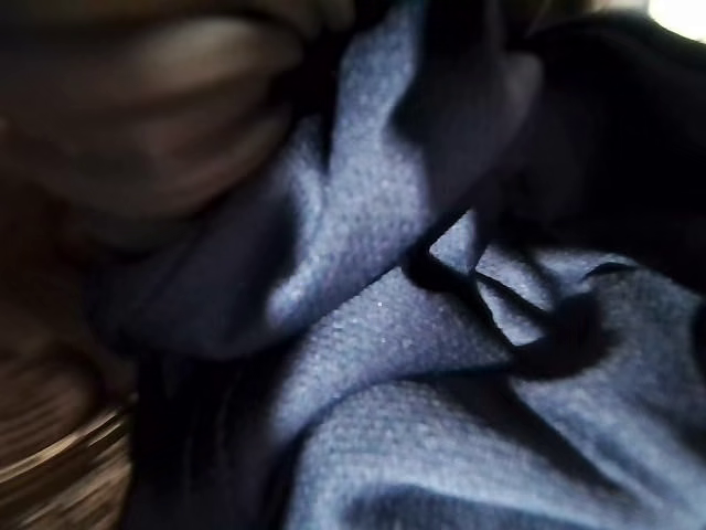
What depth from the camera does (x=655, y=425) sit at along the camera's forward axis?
0.188 feet

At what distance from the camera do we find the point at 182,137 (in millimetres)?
60

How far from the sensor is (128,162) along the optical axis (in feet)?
0.20

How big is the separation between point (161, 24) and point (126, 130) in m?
0.02

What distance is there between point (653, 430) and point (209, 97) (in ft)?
0.30

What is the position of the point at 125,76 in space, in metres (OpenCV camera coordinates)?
(-0.032, -0.031, 0.053)

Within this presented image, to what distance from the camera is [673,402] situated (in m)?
0.06

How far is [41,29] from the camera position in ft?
0.21

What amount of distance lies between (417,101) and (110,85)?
4.9 cm

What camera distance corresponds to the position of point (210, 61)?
6.6cm

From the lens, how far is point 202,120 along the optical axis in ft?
0.19

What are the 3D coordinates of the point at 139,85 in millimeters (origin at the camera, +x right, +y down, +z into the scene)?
(-31, -31, 56)

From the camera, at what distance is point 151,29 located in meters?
0.05

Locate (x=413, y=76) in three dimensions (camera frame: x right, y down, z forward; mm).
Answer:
(12, -33, 57)

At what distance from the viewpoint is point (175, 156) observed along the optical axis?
61 millimetres
